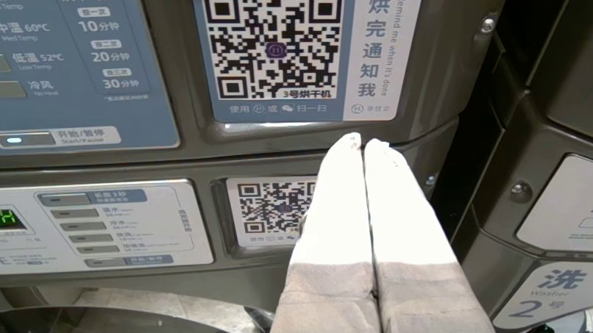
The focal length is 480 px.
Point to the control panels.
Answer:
[12, 63]

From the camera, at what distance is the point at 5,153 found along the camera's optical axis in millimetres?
269

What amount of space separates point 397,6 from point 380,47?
0.02 meters

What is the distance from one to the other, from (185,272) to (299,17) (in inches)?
9.23

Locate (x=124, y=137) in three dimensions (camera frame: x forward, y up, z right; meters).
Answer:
(0.264, 0.015, -0.092)

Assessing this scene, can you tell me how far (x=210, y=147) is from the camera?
276 mm

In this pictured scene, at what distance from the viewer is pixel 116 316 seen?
50.0 cm

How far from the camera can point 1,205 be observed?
0.998 feet

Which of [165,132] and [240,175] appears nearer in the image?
[165,132]

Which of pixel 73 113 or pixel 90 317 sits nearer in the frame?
pixel 73 113

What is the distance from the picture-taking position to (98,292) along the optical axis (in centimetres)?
42.9

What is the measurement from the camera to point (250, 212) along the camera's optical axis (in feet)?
1.09

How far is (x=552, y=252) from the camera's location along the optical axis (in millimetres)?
374

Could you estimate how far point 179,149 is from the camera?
27.4 centimetres

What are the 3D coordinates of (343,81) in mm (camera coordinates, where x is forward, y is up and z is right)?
(246, 43, 24)

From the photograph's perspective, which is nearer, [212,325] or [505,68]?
[505,68]

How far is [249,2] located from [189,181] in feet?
0.41

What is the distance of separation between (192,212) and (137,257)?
7.0 cm
